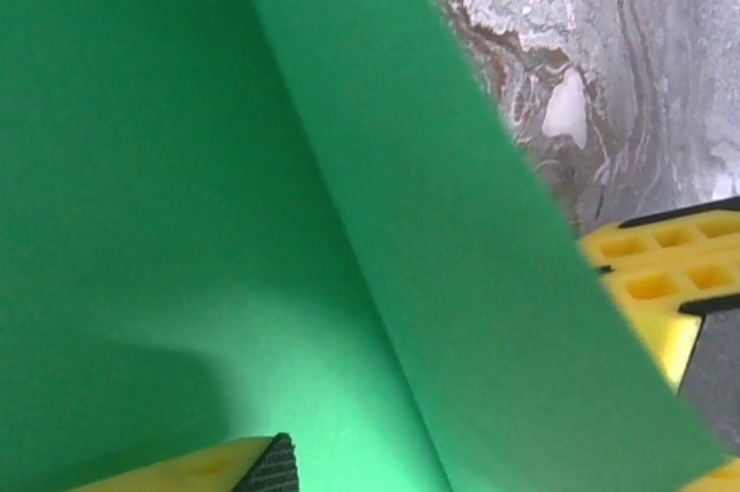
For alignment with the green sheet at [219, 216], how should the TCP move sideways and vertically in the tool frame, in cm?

The move is 3 cm left and 4 cm up.

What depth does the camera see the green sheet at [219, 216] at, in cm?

9 cm, roughly.

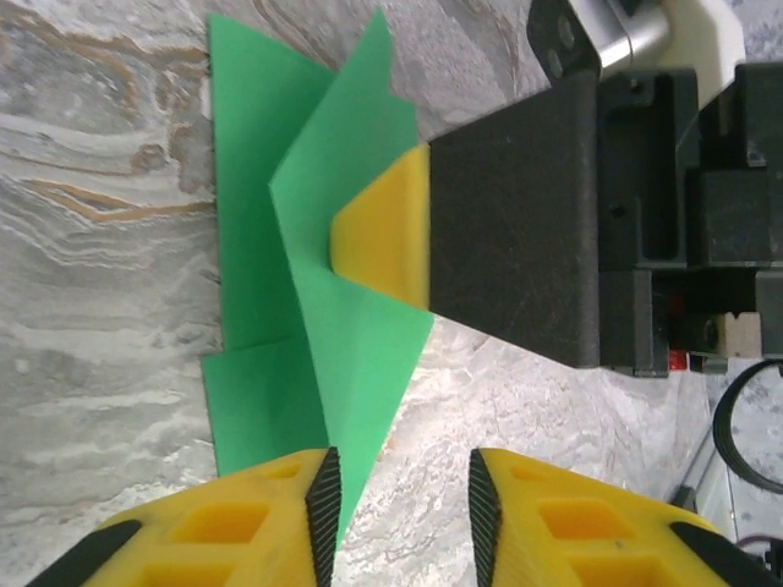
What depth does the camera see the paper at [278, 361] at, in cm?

14 cm, roughly.

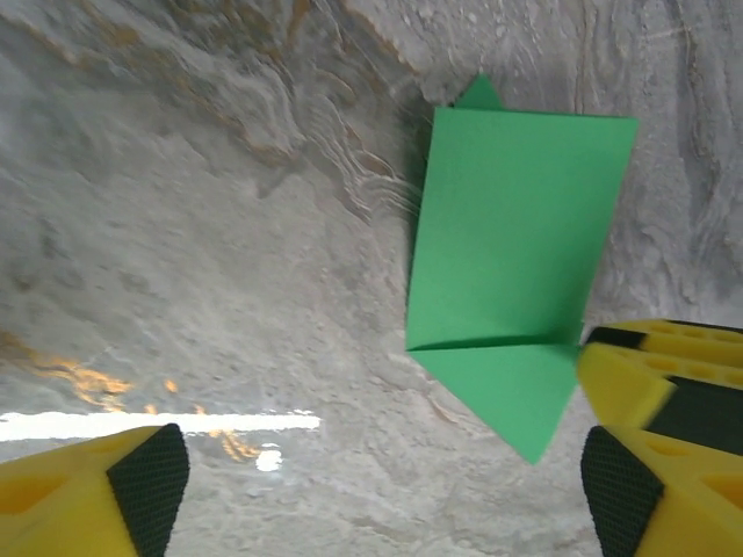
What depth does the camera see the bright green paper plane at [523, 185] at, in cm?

18 cm, roughly.

